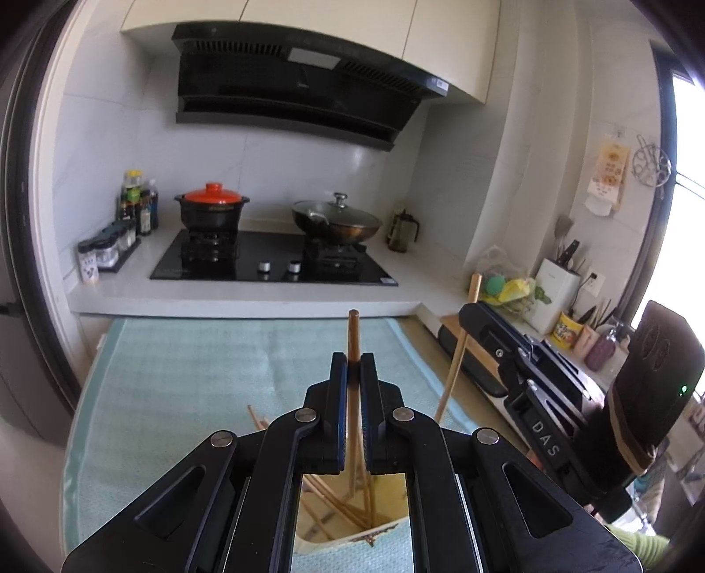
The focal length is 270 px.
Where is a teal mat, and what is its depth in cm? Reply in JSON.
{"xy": [198, 388], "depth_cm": 43.1}
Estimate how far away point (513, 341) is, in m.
0.14
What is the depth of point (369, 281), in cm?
86.9
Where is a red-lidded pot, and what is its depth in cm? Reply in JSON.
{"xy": [213, 207], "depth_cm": 69.7}
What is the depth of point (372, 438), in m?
0.07
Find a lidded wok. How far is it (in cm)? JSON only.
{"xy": [337, 221], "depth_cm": 80.9}
